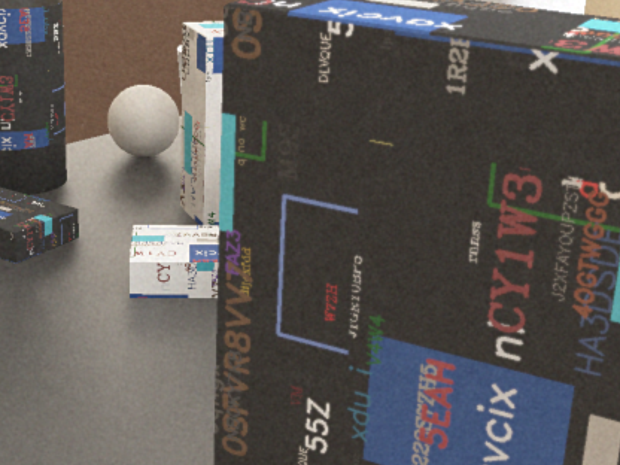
* **the box at 173,261 distance from viewpoint:** 0.775 metres.
* **the ball at 143,121 z-depth:** 1.049 metres.
* **depth to the surface at 471,410:** 0.286 metres.
* **camera range to the surface at 416,73:** 0.267 metres.
* **distance between the surface at 15,94 and the ball at 143,121:** 0.142 metres.
* **which nearer the surface at 488,316 vs the surface at 197,30:** The surface at 488,316.
* **farther target (the surface at 227,24, the surface at 15,94):** The surface at 15,94.
* **est. distance the surface at 197,30 to the box at 173,261:** 0.202 metres.
